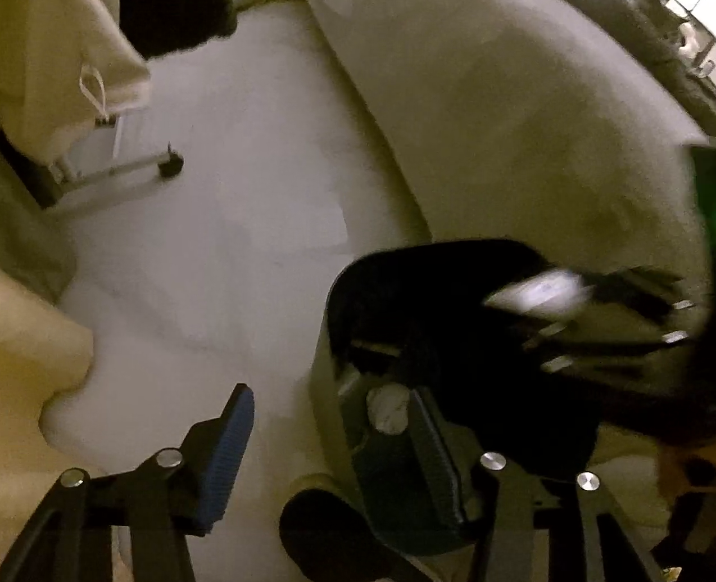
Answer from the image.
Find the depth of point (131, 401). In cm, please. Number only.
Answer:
40.1
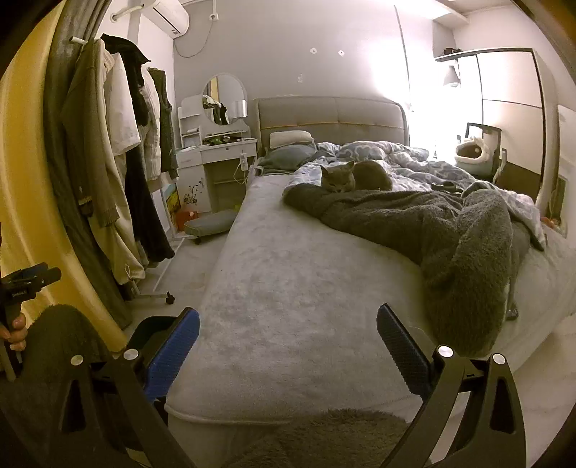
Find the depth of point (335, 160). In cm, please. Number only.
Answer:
151.2
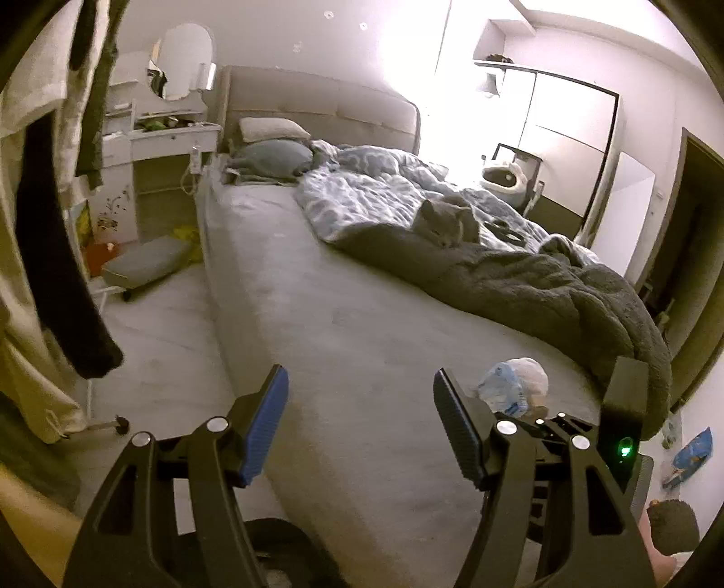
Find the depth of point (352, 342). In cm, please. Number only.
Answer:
37.8
